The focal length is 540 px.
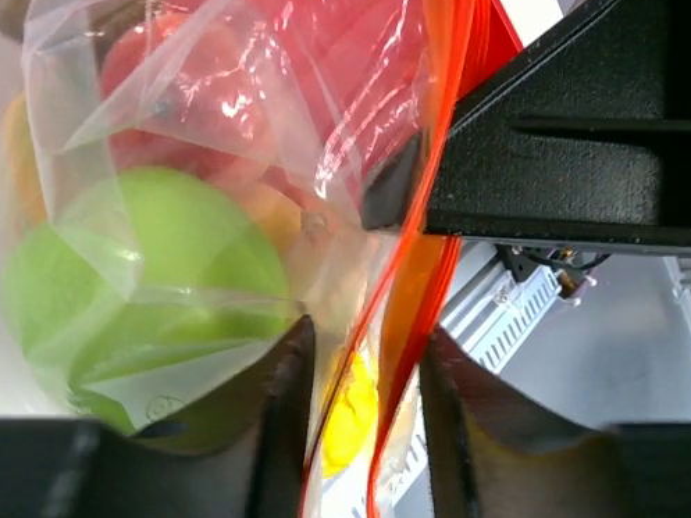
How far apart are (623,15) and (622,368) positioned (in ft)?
2.086

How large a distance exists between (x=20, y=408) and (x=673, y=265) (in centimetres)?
83.5

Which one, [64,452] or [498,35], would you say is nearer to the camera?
[64,452]

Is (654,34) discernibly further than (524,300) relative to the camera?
No

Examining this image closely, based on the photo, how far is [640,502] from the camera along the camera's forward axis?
0.099 ft

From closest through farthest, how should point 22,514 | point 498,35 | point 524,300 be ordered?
1. point 22,514
2. point 498,35
3. point 524,300

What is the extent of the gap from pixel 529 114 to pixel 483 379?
0.177ft

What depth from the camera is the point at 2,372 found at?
269 millimetres

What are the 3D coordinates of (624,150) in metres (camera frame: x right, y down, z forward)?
(0.058, -0.022, 0.109)

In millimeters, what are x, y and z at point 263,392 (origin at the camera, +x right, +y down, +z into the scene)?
(-14, 23, 92)

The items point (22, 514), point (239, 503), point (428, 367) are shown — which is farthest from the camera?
point (428, 367)

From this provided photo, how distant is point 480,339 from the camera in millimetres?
489

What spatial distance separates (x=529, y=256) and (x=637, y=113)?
1.476 ft

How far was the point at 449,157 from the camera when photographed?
0.356 feet

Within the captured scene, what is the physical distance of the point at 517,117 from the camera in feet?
0.355

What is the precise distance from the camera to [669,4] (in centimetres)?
10.9

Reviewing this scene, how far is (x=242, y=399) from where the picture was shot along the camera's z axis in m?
0.090

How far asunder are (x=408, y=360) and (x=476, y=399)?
0.044m

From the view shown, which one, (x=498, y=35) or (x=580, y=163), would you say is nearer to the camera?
(x=580, y=163)

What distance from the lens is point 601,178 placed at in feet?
0.357

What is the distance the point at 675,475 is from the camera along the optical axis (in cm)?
3.1

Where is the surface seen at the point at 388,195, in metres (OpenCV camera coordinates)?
(0.009, -0.013, 0.112)
